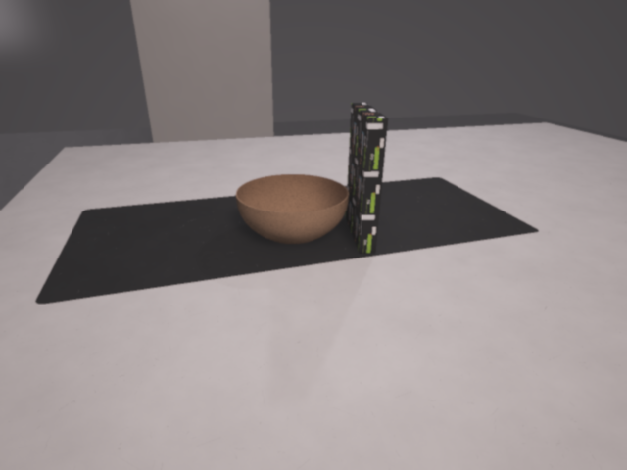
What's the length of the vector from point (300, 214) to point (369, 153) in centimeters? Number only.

11

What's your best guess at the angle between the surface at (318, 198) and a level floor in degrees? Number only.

62

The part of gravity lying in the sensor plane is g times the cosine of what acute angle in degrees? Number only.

26

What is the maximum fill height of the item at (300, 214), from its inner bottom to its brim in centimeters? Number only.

6

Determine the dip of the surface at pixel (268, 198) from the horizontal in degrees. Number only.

61

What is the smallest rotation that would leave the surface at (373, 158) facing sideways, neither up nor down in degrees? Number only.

0

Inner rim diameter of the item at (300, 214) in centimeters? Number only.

16

